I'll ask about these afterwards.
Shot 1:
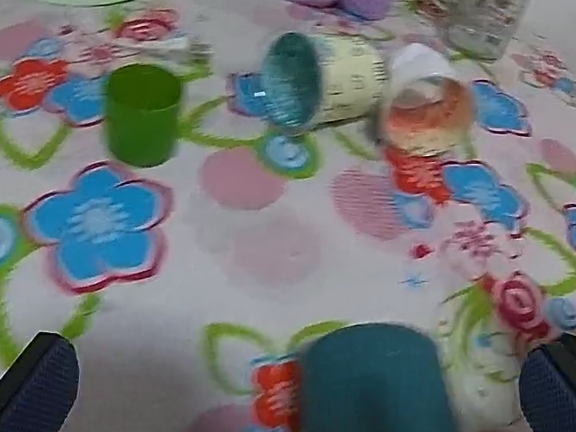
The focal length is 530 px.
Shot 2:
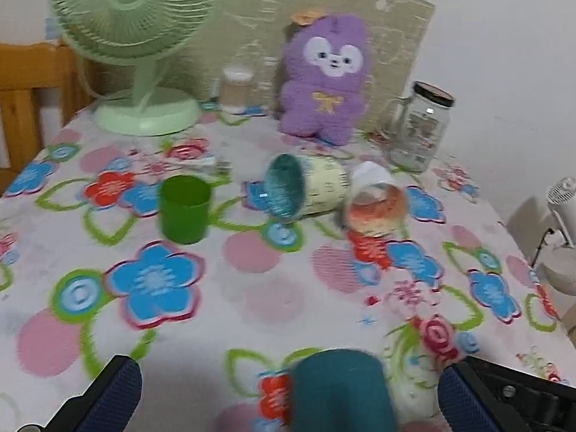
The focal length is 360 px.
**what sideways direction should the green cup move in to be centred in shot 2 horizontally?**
right

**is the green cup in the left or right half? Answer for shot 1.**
left

